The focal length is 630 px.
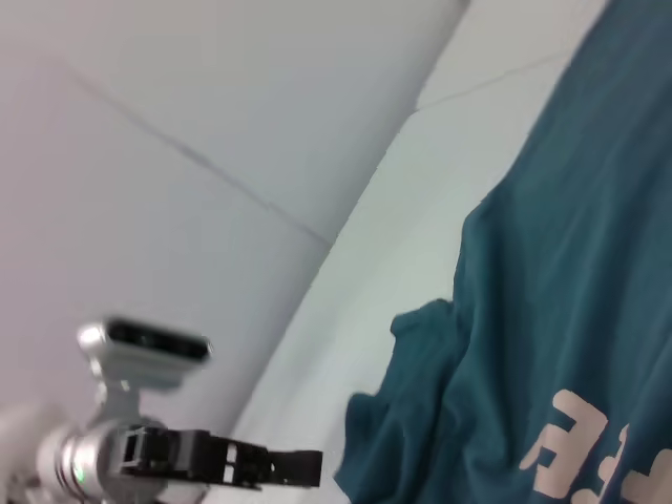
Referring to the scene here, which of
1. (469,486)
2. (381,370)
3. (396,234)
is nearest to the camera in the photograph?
(469,486)

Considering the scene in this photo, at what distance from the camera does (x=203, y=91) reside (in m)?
0.832

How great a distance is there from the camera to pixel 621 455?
0.908 ft

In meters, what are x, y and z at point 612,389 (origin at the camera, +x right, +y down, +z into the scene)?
(0.139, 0.069, 0.331)

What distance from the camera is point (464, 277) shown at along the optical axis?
49.4 cm

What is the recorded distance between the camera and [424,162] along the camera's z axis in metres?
0.738

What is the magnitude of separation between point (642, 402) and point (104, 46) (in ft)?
2.407

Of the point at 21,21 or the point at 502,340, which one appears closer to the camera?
the point at 502,340

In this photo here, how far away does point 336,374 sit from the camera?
63.9 centimetres

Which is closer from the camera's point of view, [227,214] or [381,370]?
[381,370]

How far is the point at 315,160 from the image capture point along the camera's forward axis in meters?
0.890

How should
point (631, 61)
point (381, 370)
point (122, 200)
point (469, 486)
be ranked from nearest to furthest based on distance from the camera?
point (469, 486) < point (631, 61) < point (381, 370) < point (122, 200)

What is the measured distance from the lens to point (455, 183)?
0.641m

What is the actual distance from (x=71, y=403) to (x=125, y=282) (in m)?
0.167

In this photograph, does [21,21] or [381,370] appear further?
[21,21]

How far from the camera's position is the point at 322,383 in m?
0.654

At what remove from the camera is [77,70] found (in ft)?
2.570

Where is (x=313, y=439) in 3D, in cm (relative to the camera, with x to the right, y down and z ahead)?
(-2.7, 17.6, 61.0)

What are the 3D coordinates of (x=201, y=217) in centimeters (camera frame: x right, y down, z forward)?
(-18.8, -5.0, 85.0)

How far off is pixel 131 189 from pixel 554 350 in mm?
614

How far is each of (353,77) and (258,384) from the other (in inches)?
17.35

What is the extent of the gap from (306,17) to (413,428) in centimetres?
62.6

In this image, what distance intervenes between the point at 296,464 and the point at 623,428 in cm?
19.3
